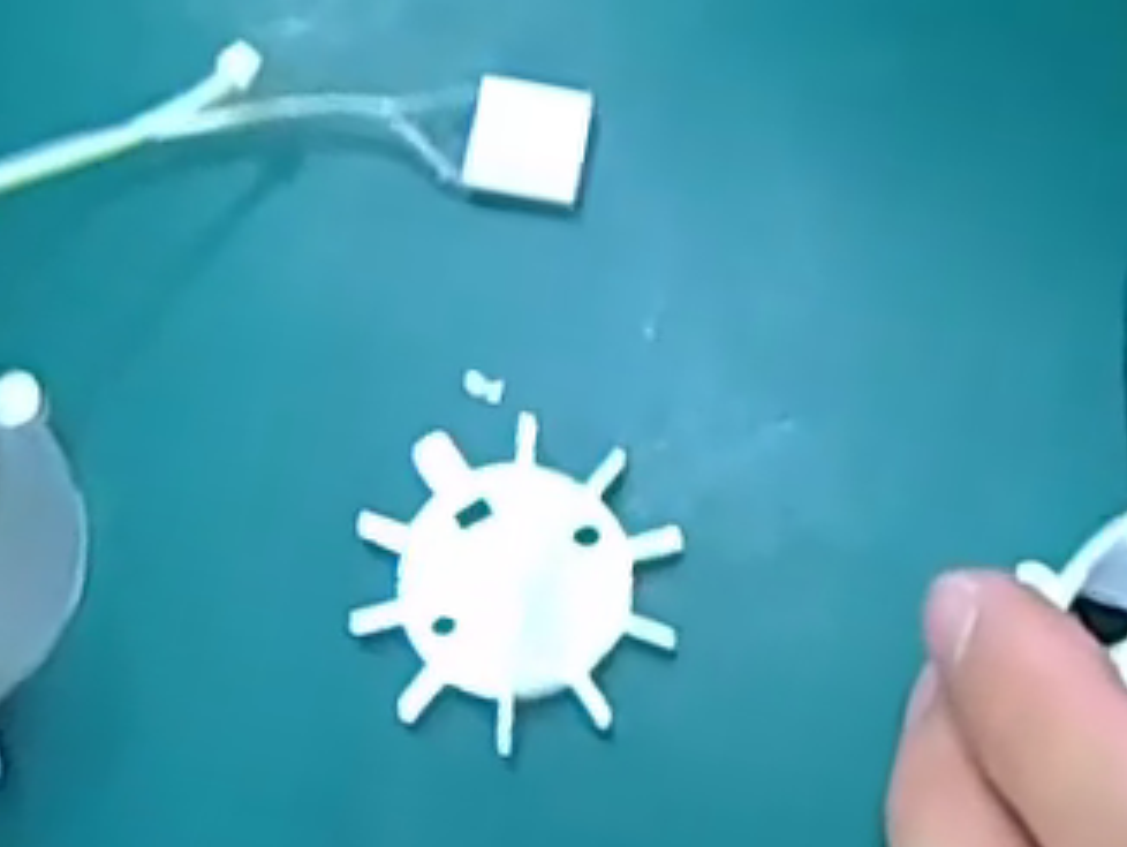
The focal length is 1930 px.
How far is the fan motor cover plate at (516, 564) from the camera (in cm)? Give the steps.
Opposite edges: (514, 437), (514, 735)
Actual size ~ 3.8 cm
Size in the image = 735 - 437 = 298 px
Depth = focal length * actual size / size in the image = 1930 * 3.8 / 298 = 24.6 cm
